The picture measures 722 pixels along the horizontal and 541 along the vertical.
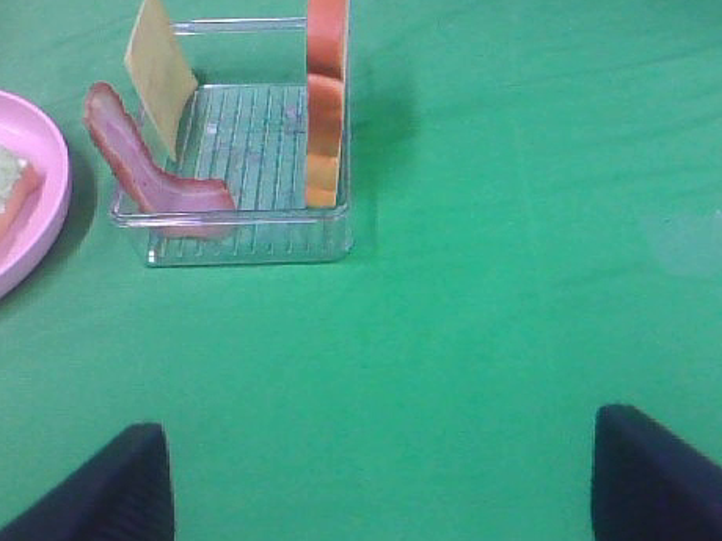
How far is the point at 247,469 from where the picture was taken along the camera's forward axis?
1.253 ft

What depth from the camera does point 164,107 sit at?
523mm

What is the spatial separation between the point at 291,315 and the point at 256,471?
94 millimetres

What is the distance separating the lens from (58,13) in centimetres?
64.6

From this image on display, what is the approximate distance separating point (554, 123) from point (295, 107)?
0.598ft

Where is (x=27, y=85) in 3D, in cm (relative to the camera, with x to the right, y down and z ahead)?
(-24.5, -13.7, 58.5)

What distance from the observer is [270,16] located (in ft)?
2.101

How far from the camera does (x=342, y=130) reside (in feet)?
1.511

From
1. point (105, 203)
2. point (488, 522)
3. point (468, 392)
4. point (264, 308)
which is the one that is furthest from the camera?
point (105, 203)

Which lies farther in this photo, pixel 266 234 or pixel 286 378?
pixel 266 234

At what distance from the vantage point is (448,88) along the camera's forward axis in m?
0.569

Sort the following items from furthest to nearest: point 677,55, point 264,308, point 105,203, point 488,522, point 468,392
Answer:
point 677,55 → point 105,203 → point 264,308 → point 468,392 → point 488,522

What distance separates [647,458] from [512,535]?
0.906 ft

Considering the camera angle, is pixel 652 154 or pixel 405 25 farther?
pixel 405 25

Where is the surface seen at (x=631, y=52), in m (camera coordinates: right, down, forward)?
(0.204, -0.164, 0.590)

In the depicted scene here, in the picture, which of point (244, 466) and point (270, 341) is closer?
point (244, 466)

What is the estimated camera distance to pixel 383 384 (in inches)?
16.15

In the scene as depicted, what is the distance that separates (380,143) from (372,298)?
0.438ft

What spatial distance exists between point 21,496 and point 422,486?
190 mm

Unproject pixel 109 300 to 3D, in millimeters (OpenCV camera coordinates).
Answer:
(-144, 17, 453)

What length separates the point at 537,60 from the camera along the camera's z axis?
58.8 cm

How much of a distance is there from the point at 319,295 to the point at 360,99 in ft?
0.591

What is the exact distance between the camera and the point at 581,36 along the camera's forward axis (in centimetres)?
60.5
